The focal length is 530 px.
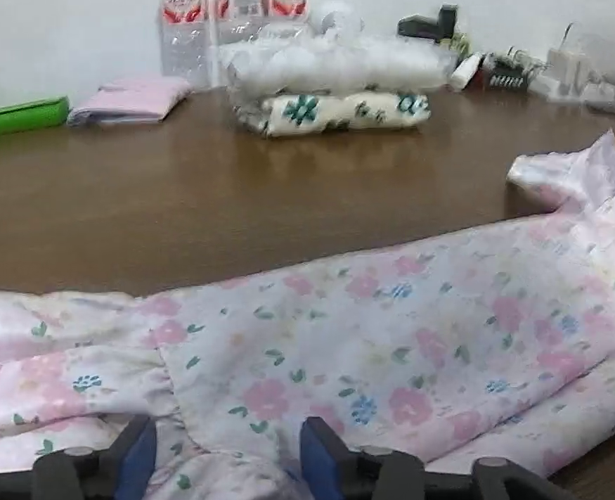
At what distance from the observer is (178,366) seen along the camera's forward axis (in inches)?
6.92

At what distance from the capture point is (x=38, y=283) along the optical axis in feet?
0.837

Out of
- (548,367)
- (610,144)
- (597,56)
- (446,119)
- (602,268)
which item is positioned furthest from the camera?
(597,56)

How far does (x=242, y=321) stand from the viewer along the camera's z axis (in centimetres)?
19.3

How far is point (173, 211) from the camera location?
0.338 meters

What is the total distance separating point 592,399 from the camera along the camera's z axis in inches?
6.89

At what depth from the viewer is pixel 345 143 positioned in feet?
1.573

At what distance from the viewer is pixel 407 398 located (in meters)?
0.170

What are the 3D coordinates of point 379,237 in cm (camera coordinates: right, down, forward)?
(4.3, -0.8, 31.0)

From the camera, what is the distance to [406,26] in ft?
2.627

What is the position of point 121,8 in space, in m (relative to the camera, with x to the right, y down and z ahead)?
(-0.249, -0.349, 0.655)

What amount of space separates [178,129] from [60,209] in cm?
21.3

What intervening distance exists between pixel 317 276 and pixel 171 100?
1.497ft

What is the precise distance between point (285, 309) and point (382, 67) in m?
0.358

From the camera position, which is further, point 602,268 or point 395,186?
point 395,186

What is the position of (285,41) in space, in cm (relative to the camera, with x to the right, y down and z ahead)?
(-1.6, -19.7, 46.8)

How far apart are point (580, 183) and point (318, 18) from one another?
1.641 feet

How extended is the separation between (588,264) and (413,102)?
1.002 ft

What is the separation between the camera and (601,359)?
200 millimetres

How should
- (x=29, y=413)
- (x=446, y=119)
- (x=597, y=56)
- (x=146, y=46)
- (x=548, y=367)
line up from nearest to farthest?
1. (x=29, y=413)
2. (x=548, y=367)
3. (x=446, y=119)
4. (x=146, y=46)
5. (x=597, y=56)

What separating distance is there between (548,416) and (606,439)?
29 millimetres

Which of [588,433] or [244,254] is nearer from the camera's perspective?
[588,433]

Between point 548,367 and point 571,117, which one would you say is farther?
point 571,117
